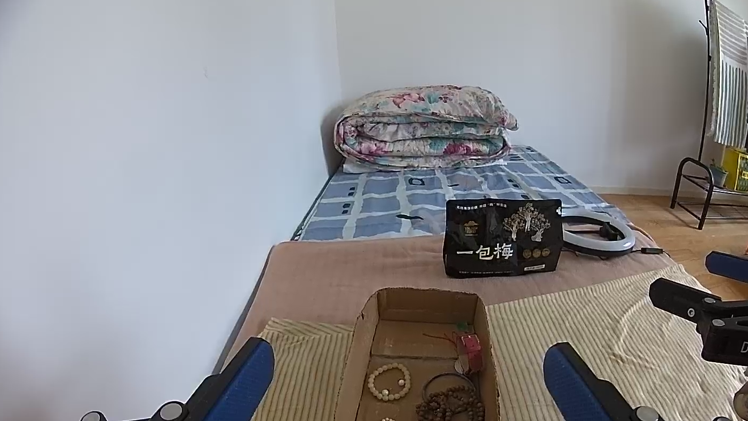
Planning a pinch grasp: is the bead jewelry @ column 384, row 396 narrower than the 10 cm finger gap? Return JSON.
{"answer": true}

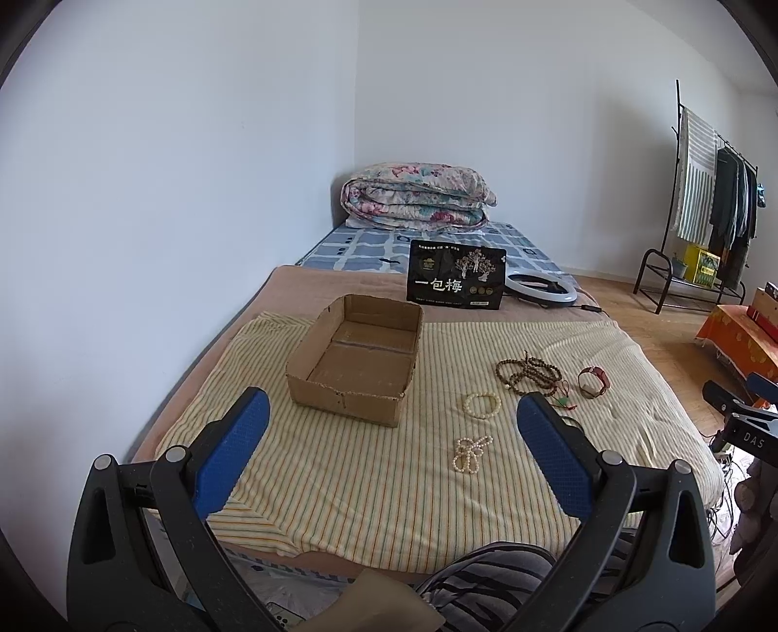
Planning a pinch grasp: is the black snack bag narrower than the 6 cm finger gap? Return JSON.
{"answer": false}

